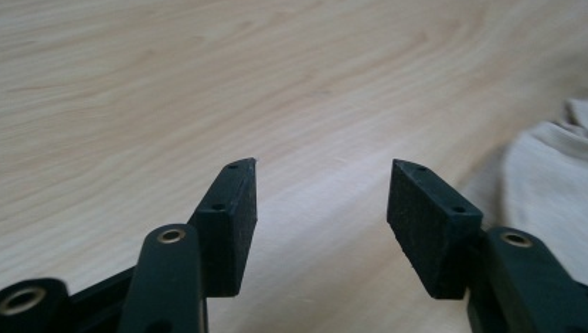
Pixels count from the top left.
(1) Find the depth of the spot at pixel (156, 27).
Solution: Maybe 0.27 m.
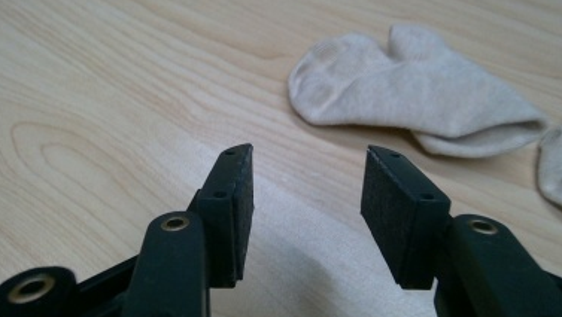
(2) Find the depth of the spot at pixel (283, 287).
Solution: Maybe 0.12 m.
